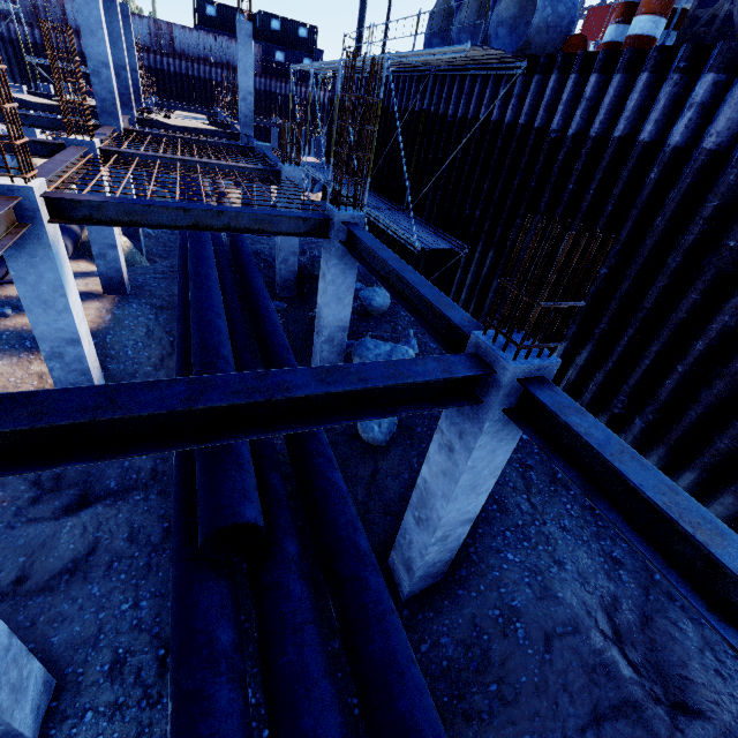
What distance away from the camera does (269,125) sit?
101 ft

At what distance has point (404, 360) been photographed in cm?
325

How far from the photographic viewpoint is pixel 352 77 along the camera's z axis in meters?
6.16

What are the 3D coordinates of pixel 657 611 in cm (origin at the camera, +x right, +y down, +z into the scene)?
(403, 338, 514)

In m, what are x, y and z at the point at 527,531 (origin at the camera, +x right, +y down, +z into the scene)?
(2.56, 2.62, 5.96)

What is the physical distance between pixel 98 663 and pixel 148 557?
55.4 inches

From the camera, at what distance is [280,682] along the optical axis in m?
3.44

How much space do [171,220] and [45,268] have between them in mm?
1972

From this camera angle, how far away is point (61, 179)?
6547 mm

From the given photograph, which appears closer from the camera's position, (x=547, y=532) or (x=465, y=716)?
(x=465, y=716)

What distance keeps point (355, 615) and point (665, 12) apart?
10.5 m

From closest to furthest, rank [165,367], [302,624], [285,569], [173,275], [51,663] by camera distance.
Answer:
[302,624] → [285,569] → [51,663] → [165,367] → [173,275]

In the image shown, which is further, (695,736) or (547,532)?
(547,532)

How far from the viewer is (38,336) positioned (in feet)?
20.3

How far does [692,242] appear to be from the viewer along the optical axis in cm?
558

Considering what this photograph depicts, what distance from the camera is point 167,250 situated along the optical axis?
17109 millimetres

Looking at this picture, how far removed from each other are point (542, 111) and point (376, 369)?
7.96 metres

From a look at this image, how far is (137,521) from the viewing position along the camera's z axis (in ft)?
20.8

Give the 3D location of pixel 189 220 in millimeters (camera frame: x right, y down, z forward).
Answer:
(-3048, -2519, 6273)

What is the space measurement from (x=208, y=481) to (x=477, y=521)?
4.30 metres

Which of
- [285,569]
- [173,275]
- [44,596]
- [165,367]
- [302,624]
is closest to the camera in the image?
[302,624]

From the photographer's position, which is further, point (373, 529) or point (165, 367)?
point (165, 367)

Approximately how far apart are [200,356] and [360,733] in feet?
19.2
